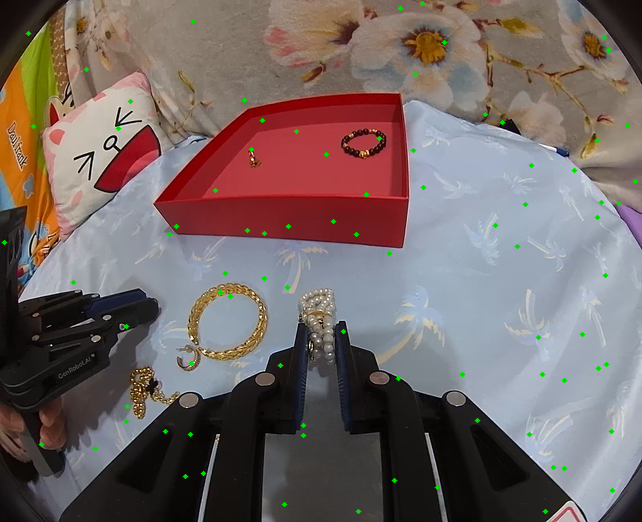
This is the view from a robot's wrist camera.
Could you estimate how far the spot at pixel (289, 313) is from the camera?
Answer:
roughly 6.2 inches
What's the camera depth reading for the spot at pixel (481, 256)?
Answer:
roughly 6.5 inches
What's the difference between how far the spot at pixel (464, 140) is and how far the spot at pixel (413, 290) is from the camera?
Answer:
roughly 3.8 inches
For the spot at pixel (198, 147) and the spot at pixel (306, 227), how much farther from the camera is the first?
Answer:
roughly 8.8 inches
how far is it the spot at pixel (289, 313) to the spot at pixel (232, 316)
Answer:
roughly 1.6 inches
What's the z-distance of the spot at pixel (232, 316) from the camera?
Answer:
roughly 6.4 inches
